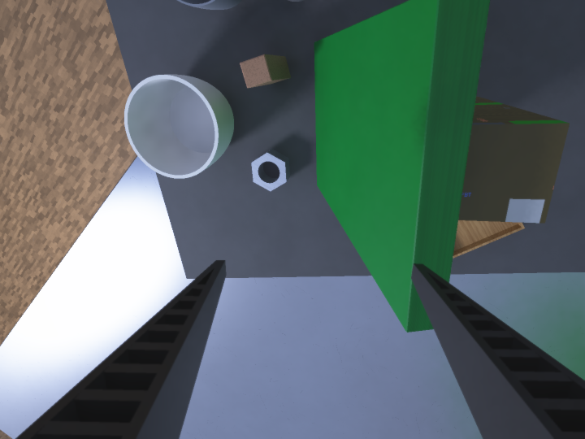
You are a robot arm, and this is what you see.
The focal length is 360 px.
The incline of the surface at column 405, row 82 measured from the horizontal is 72°.
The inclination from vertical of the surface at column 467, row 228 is 90°.
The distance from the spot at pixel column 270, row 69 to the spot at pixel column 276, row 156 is 0.105 meters.
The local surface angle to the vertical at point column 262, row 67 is 90°.
